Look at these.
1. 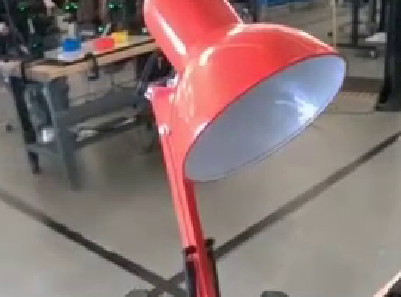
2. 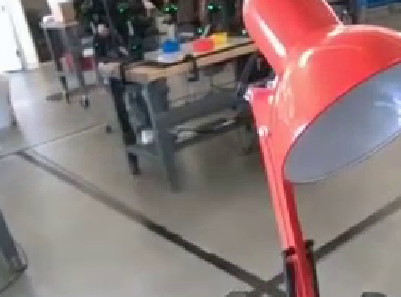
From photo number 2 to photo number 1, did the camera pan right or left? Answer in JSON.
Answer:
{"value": "right"}
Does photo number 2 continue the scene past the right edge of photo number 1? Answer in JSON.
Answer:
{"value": "no"}
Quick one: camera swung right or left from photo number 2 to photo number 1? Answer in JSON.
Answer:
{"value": "right"}
